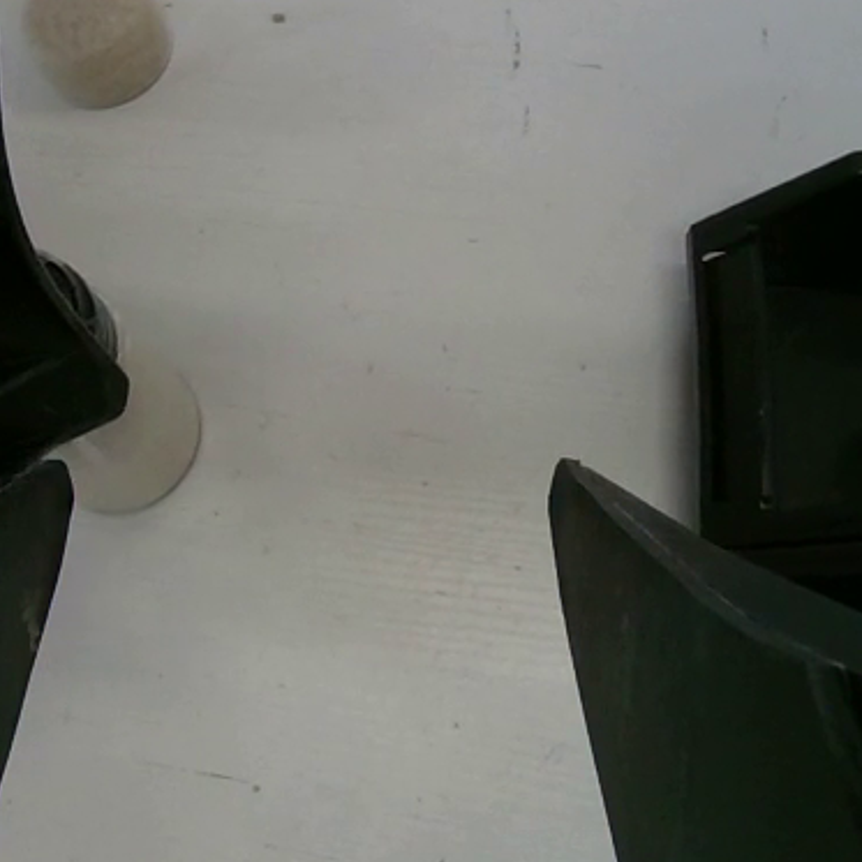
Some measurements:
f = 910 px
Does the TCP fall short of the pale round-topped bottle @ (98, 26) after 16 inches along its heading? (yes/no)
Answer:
no
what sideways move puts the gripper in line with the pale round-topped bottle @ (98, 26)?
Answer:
left 100 millimetres
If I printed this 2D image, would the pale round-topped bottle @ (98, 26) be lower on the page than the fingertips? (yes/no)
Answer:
no
